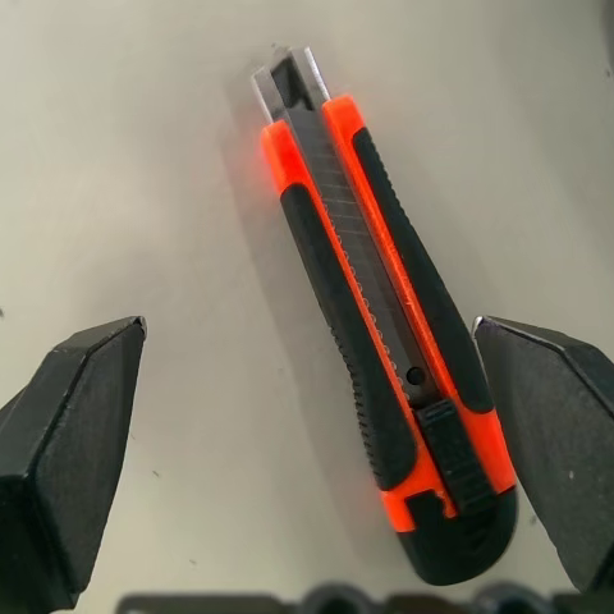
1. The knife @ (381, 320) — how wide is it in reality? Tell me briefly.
Around 30 millimeters, I'd say.
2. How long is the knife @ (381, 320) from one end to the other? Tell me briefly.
Somewhere around 138 millimeters.
